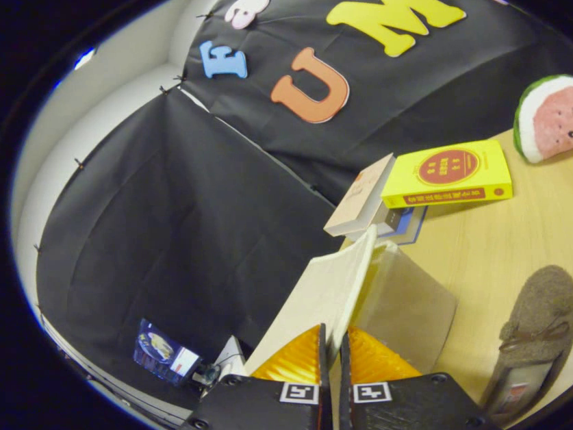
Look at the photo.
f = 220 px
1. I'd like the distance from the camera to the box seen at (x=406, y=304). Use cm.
I'd say 17.2 centimeters.
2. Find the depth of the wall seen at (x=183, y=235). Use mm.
996 millimeters, roughly.
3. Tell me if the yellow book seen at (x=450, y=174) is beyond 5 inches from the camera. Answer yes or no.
yes
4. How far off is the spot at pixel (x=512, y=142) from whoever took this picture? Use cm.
That's 27.3 centimeters.
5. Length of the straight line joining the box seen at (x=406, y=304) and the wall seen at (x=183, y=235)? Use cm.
I get 103.6 centimeters.
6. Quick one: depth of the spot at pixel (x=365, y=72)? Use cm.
Roughly 53.6 centimeters from the viewpoint.
